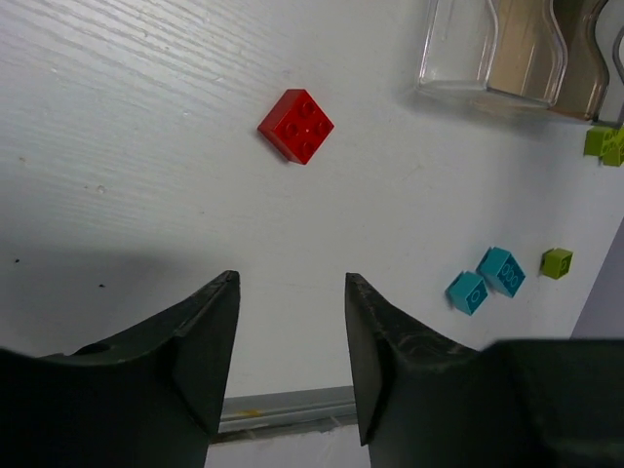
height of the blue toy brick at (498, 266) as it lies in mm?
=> roughly 23mm
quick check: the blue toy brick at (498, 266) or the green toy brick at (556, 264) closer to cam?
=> the blue toy brick
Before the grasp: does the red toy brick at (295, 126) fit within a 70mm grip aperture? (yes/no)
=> yes
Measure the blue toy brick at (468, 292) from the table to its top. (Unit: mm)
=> roughly 22mm
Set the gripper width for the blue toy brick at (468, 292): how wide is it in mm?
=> roughly 41mm
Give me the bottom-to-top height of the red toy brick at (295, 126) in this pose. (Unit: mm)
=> roughly 22mm
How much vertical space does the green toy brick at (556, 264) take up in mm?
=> roughly 23mm
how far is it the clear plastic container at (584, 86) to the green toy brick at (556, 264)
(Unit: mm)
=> roughly 252mm
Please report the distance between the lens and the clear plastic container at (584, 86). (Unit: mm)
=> roughly 324mm
